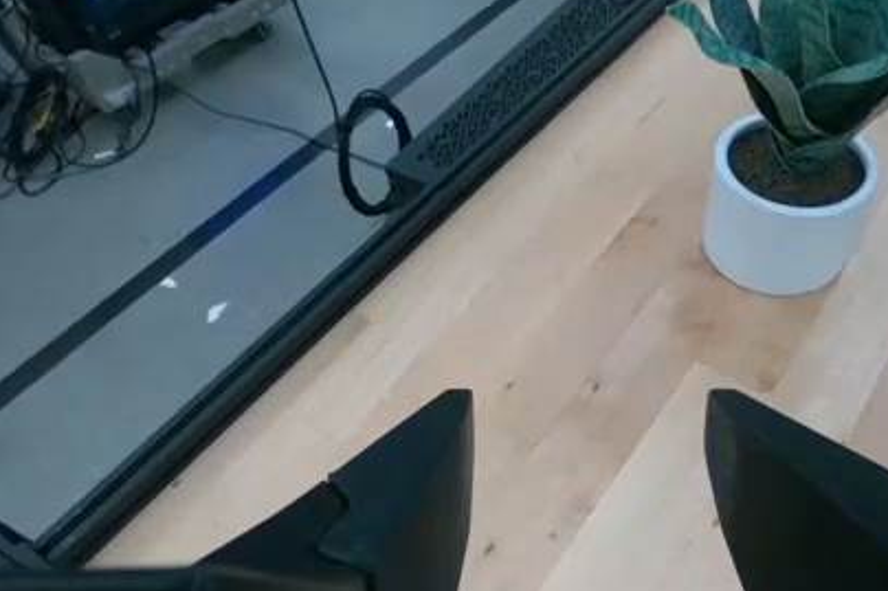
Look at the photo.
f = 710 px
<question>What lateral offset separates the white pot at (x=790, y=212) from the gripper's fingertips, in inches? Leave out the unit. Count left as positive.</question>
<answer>-5.3</answer>
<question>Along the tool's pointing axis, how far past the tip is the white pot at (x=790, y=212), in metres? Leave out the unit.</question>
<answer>0.296</answer>
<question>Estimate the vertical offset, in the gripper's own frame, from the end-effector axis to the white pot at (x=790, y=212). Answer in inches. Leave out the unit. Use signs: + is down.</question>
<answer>1.3</answer>
